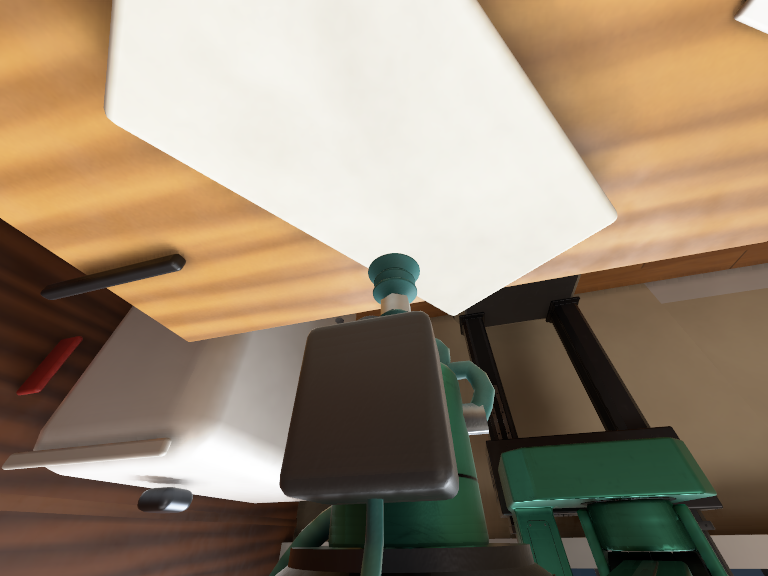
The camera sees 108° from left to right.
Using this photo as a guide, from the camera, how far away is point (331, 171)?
0.153 metres

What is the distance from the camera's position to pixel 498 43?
0.115m

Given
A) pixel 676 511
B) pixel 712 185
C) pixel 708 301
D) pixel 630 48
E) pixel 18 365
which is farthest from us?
pixel 708 301

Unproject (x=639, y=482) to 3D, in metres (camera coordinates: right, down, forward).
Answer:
(0.463, 0.352, 0.509)

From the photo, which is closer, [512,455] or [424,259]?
[424,259]

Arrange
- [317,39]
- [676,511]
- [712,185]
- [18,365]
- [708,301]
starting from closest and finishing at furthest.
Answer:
[317,39] → [712,185] → [18,365] → [676,511] → [708,301]

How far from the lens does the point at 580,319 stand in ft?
3.327

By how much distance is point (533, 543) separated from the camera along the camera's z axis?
60.4cm

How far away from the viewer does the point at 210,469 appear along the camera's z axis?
1.316 feet

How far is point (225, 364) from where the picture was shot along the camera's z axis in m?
0.421

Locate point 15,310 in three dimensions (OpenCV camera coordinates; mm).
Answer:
(-591, 36, 450)

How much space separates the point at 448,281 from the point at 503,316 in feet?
3.409

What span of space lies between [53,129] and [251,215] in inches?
4.47

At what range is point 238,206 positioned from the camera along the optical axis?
20.7cm

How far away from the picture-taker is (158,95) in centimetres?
12.6

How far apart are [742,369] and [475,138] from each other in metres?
1.651

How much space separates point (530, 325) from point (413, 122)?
58.07 inches

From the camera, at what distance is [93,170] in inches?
7.31

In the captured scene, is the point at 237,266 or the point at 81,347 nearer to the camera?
the point at 237,266

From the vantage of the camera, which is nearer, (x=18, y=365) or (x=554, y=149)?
(x=554, y=149)

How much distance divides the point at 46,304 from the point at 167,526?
0.518 metres

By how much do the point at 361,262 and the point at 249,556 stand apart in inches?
41.68

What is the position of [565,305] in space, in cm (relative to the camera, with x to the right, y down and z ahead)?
(68.8, 6.6, 106.4)
